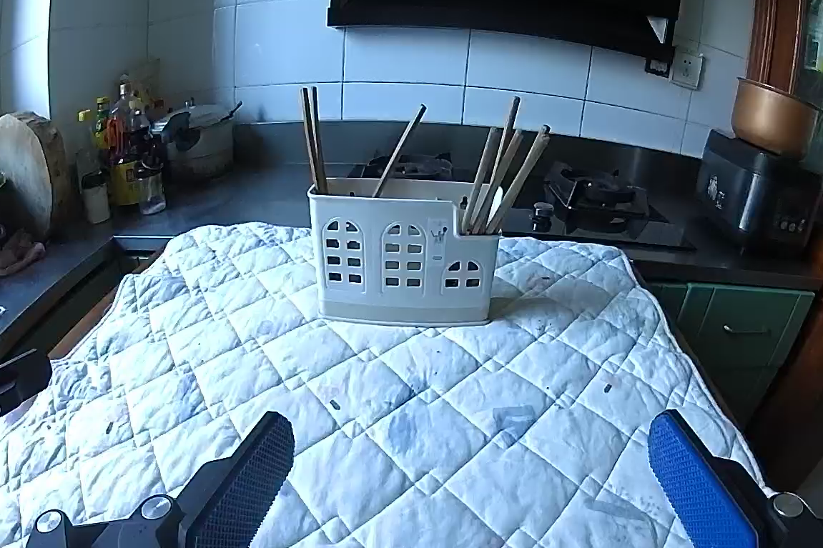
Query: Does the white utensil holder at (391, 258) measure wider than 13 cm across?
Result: yes
